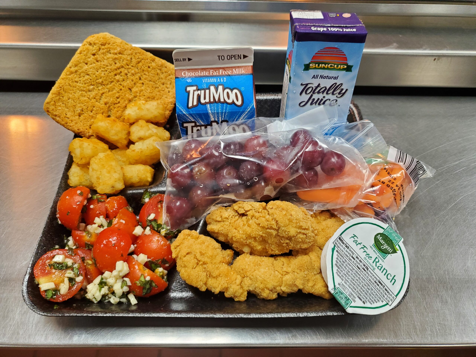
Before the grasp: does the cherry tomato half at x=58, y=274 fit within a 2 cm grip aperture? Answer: No.
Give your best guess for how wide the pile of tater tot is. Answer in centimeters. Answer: I'd estimate 6.9 cm.
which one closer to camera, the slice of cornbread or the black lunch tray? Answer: That would be the black lunch tray.
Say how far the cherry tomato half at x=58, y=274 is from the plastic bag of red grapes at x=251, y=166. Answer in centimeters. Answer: Around 15.1 cm, point to point.
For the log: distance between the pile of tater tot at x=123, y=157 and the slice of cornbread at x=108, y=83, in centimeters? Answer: I'd say 6.6 cm.
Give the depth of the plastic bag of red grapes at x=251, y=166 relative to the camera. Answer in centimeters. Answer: The camera is 27.4 cm from the plastic bag of red grapes at x=251, y=166.
